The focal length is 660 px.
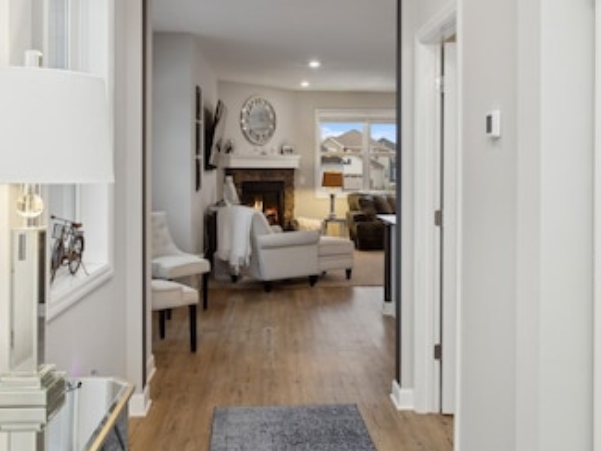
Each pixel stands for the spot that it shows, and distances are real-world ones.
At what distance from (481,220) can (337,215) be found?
26.8 ft

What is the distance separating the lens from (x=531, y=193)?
1890mm

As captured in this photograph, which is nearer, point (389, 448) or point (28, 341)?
point (28, 341)

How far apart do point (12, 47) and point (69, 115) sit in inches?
17.5

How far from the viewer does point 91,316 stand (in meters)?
2.95

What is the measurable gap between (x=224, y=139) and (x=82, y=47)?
20.3 ft

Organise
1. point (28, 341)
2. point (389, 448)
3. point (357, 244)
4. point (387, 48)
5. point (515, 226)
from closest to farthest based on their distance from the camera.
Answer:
point (28, 341), point (515, 226), point (389, 448), point (387, 48), point (357, 244)

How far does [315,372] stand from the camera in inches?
173

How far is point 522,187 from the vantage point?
6.46ft

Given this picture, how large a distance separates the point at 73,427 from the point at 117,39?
7.71ft

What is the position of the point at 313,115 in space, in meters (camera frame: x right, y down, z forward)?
(0.21, -1.77, 10.47)

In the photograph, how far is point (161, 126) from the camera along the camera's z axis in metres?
6.69

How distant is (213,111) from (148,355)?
16.1 ft

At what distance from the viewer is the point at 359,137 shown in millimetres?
10704

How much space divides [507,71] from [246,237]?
511 cm

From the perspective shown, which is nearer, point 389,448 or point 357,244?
point 389,448

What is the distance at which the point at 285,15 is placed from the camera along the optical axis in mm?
5679

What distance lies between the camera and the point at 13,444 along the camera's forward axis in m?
1.38

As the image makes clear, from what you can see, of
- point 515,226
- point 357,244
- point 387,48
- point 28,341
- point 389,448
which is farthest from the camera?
point 357,244

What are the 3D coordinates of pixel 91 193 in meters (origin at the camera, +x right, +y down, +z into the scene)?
(-1.00, -0.16, 3.21)

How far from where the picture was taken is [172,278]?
544 cm

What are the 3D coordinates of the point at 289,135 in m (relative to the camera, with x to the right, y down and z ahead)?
(-0.17, -1.42, 10.28)

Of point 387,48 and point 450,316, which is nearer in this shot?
point 450,316
